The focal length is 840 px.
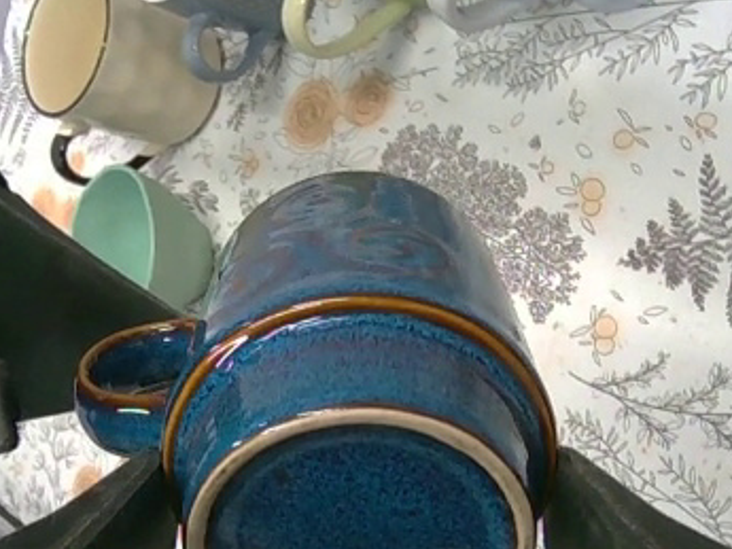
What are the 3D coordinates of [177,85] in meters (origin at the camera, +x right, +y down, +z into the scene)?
(-0.110, -0.109, 0.499)

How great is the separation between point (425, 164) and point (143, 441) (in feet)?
0.968

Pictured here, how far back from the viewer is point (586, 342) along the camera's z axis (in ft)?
1.162

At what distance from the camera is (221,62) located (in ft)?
1.664

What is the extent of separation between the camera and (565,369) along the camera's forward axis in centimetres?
35.9

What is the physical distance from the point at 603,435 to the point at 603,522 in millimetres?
252

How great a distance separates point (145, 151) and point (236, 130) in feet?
0.213

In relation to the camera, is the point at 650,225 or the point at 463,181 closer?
the point at 650,225

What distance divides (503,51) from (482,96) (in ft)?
0.073

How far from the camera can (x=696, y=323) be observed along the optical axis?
32.7 cm

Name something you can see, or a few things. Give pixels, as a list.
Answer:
- handle [126,391]

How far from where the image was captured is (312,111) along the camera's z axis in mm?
475

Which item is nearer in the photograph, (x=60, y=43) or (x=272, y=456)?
(x=272, y=456)

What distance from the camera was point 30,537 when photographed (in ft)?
0.318

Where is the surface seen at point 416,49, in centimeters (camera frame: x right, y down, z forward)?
(2.6, -11.3, 43.4)

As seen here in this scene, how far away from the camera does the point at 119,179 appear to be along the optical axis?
49.3cm

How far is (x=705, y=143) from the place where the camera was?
33.5 cm

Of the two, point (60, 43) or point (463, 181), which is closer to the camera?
point (463, 181)
